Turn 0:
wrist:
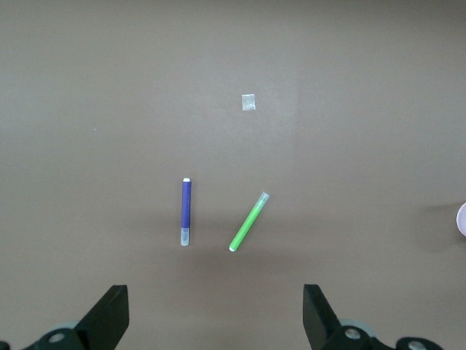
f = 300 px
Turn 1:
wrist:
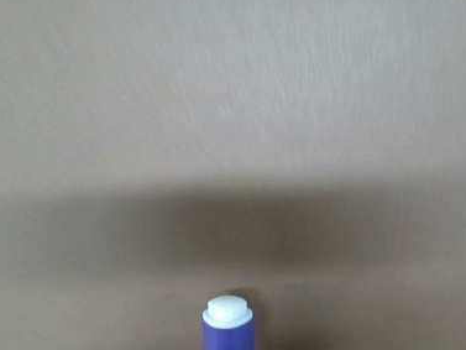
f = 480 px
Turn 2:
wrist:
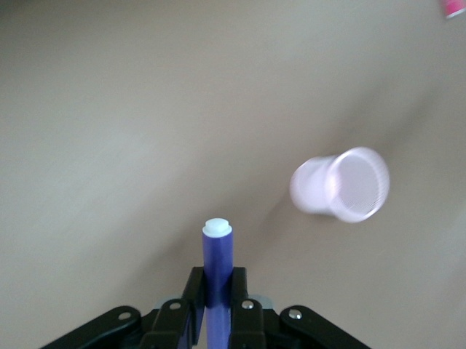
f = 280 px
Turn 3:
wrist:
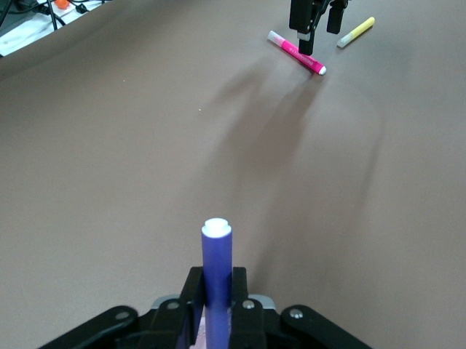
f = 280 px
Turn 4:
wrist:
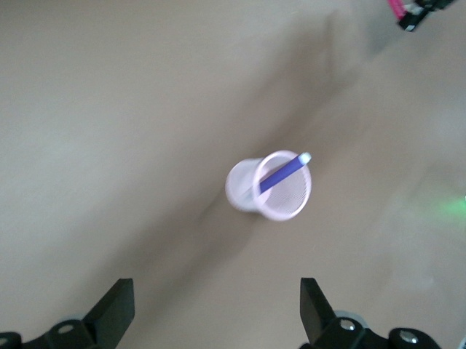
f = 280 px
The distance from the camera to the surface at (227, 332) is 442 mm.
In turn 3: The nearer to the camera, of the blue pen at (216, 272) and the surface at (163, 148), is the blue pen at (216, 272).
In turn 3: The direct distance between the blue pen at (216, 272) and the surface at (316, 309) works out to 187 mm.
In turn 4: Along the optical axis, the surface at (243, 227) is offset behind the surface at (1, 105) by 131 mm.
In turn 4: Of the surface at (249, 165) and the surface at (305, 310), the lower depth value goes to the surface at (305, 310).
